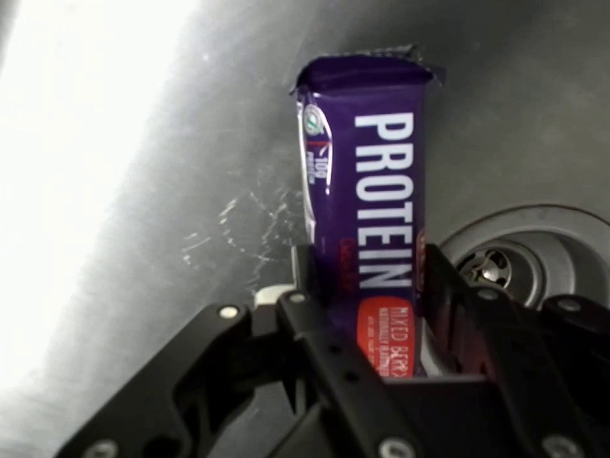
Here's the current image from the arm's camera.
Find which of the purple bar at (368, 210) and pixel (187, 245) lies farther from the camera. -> Pixel (187, 245).
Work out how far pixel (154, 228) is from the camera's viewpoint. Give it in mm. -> ~190 mm.
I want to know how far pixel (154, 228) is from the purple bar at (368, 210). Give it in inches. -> ~3.8 in.
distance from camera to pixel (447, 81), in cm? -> ~18.0 cm.
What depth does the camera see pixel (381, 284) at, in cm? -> ~15.0 cm.
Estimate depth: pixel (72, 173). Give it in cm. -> ~18.0 cm.
